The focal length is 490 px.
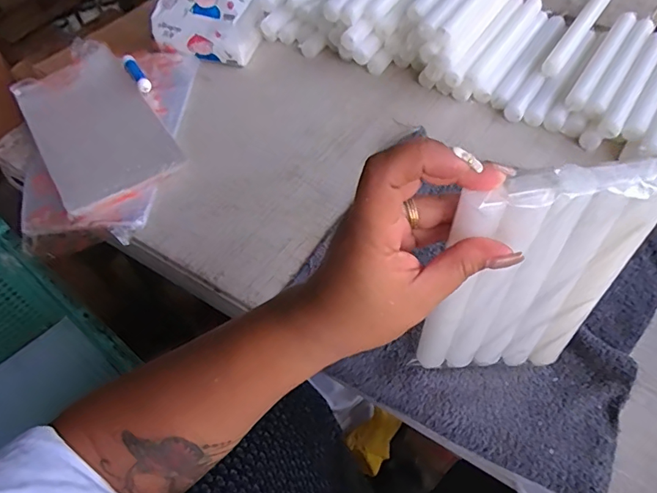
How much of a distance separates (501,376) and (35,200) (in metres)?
0.504

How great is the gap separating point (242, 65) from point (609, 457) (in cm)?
59.9

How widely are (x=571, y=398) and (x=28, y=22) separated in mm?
1830

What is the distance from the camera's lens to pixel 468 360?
1.221 feet

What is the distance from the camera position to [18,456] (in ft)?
0.906

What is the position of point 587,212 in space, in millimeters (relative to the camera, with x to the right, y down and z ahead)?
(131, -16, 248)

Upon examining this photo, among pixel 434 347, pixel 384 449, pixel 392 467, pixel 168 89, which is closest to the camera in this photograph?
pixel 434 347

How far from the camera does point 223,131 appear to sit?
22.75 inches

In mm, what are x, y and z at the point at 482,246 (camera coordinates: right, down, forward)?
(77, 1, 245)

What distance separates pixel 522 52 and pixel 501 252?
482mm

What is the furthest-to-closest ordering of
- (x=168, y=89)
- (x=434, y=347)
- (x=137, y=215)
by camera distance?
(x=168, y=89) > (x=137, y=215) > (x=434, y=347)

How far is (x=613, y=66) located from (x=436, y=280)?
490 millimetres

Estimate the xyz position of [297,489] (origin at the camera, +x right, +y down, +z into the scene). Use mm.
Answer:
(-33, 257, 493)

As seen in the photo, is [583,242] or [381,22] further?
[381,22]

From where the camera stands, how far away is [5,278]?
84.4 centimetres

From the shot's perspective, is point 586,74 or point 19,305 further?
point 19,305

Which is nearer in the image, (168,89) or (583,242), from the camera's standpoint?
(583,242)

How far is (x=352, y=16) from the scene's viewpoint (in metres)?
0.604

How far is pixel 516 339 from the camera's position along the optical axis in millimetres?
346

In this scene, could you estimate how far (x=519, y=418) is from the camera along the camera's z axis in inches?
14.37

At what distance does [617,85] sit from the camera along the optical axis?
1.842 feet

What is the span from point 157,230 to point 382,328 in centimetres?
32.8

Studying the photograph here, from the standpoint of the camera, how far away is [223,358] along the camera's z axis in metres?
0.282
